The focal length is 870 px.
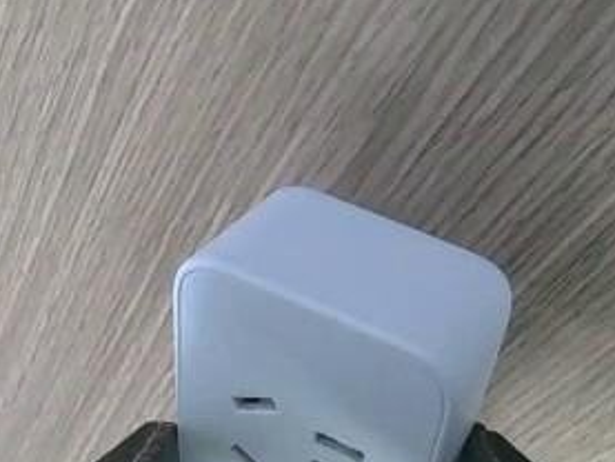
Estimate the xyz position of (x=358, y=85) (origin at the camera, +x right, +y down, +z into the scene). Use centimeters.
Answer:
(1.0, -2.7, 16.7)

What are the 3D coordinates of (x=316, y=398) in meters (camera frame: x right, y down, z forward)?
(0.001, 0.024, 0.123)

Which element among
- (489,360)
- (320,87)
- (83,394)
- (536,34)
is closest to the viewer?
(489,360)

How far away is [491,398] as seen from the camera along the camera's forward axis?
0.175 metres

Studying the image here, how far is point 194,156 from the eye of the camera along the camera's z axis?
0.635 feet

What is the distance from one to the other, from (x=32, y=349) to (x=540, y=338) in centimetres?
15.0

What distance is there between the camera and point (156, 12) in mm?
186

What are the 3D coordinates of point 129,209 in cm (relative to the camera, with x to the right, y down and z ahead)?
(-4.2, -0.4, 20.9)

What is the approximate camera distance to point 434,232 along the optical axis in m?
0.169

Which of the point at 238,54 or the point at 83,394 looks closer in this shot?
the point at 238,54

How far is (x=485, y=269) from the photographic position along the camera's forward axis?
0.127m

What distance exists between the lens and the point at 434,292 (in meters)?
0.121

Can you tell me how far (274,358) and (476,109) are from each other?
62 mm

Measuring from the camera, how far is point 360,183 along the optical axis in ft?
0.571

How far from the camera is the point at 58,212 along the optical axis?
0.729 feet

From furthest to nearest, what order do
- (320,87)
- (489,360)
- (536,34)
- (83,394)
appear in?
(83,394) → (320,87) → (536,34) → (489,360)

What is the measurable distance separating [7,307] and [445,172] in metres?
0.143

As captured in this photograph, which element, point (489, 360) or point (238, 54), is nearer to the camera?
point (489, 360)

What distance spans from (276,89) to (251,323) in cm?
6.8

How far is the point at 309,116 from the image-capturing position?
0.575 feet

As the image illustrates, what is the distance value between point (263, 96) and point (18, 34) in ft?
0.218

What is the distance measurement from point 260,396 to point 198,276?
2.0 centimetres

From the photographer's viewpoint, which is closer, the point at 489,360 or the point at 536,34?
the point at 489,360
